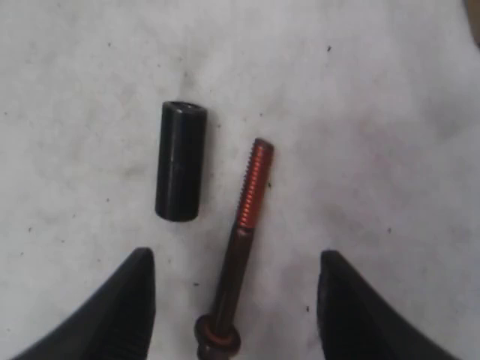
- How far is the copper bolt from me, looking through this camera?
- 14.4 cm
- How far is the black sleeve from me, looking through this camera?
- 13.0 cm
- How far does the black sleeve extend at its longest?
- 4.3 cm
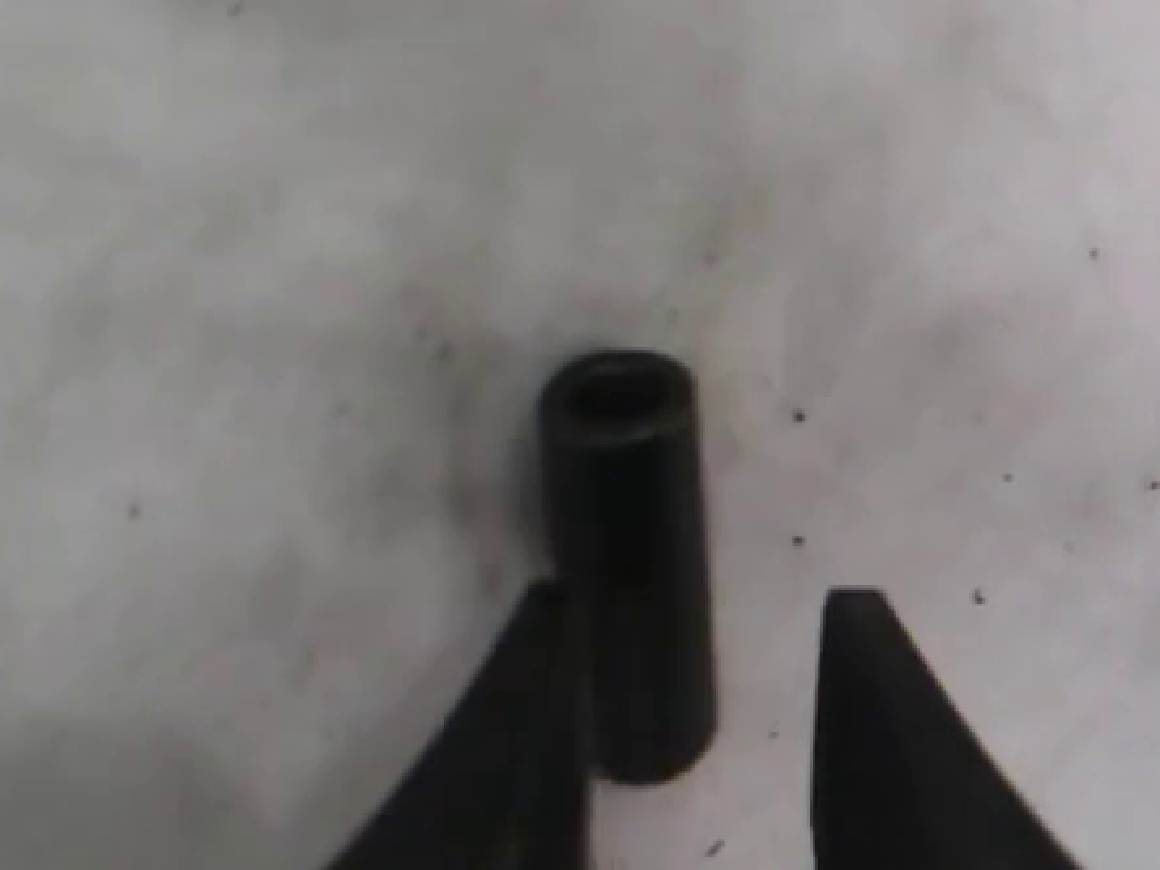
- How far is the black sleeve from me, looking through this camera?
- 14.1 cm
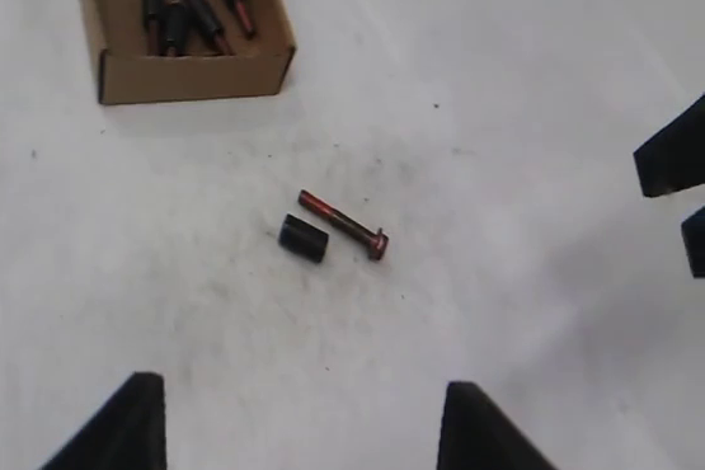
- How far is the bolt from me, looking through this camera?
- 37.9 cm
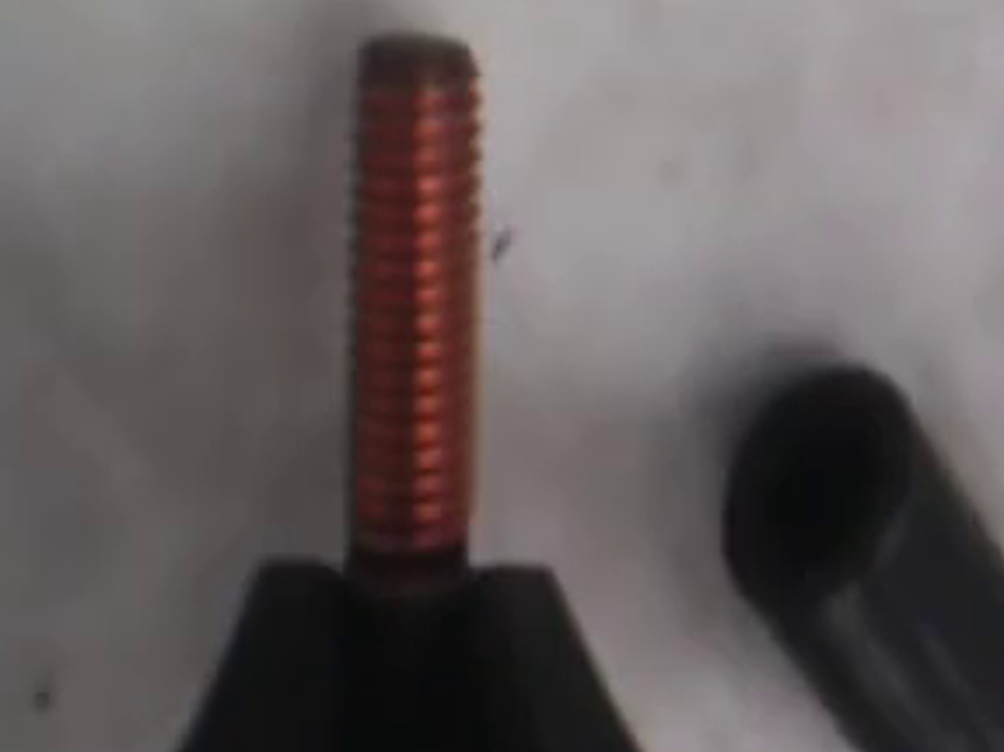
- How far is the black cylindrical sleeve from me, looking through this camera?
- 12.9 cm
